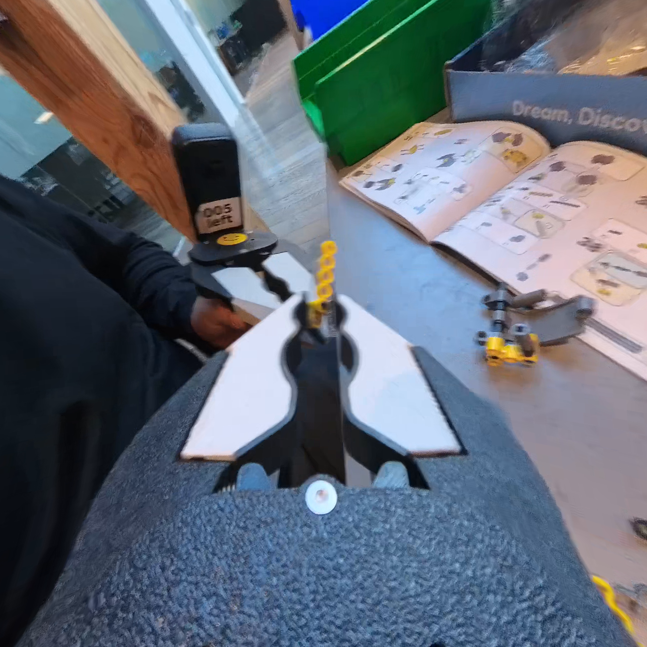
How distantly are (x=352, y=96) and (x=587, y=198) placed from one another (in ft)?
0.864

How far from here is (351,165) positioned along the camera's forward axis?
1.249 feet

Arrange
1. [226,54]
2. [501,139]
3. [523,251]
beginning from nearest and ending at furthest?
[523,251], [501,139], [226,54]

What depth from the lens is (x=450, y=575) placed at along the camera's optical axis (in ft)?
0.138

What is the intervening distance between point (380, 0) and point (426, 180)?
35.8 cm

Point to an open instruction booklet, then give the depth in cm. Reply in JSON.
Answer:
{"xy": [525, 195], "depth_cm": 20.7}

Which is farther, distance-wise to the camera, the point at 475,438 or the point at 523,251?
the point at 523,251

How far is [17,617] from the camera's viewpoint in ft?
0.503

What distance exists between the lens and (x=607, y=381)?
0.466 feet

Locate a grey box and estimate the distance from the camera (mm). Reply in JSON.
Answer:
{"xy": [543, 105], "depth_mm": 220}

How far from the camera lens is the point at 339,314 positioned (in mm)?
124

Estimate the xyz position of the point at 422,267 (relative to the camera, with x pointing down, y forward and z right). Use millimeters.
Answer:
(-49, 235, 86)

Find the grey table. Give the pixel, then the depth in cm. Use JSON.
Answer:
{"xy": [420, 280], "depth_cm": 22.9}

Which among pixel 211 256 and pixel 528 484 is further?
pixel 211 256

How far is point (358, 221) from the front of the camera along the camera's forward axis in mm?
310

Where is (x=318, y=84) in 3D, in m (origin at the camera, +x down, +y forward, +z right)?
(-0.262, 0.298, -0.005)

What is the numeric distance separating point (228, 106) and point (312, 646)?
17.775 ft

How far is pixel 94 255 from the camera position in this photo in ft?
1.034

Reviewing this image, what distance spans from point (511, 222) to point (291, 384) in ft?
0.699

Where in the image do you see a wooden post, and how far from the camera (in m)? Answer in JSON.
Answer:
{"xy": [88, 105], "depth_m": 0.575}

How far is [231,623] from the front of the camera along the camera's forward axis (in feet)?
0.124
